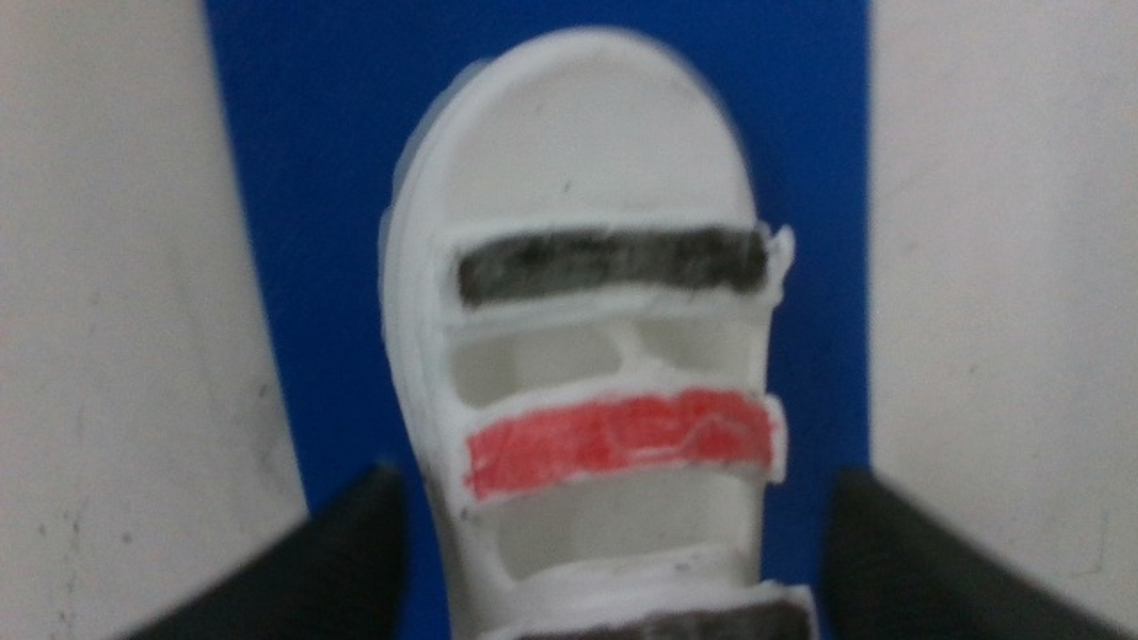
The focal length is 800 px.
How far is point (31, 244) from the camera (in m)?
0.124
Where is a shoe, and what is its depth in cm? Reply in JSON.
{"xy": [587, 178], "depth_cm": 11.8}
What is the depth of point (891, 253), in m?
0.148
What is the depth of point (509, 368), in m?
0.109
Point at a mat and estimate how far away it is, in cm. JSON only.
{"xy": [304, 214], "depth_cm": 12.9}
